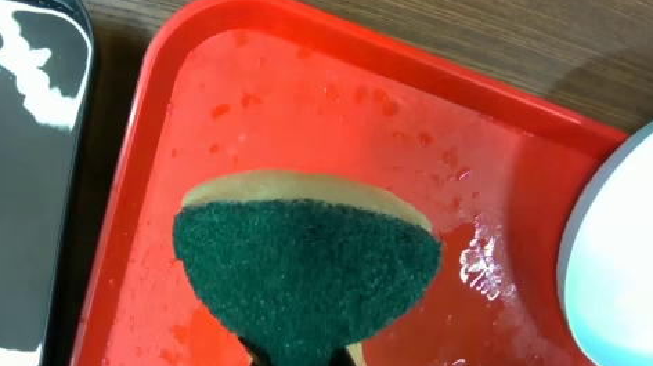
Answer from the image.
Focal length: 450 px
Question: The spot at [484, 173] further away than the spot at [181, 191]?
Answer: yes

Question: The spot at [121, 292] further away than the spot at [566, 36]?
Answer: no

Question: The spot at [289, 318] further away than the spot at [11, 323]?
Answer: no

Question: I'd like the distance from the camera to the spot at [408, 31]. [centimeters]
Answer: 23.1

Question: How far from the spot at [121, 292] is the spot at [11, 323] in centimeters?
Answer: 5.4

